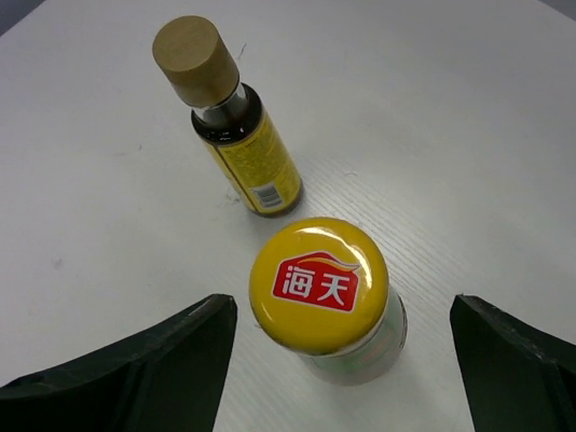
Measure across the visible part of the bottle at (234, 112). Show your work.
Real span: about 3.5 cm
Edges: (199, 135), (259, 97)
Span in pixels = sqrt((259 - 199)^2 + (135 - 97)^2) = 71 px
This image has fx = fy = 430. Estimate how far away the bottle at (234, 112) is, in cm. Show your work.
Depth = focal length * real span / span in pixels = 430 * 3.5 / 71 = 21.2 cm
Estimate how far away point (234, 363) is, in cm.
27.9
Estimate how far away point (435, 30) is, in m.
0.34
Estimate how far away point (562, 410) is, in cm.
7.2
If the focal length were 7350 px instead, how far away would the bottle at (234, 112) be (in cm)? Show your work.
Depth = focal length * real span / span in pixels = 7350 * 3.5 / 71 = 362.3 cm
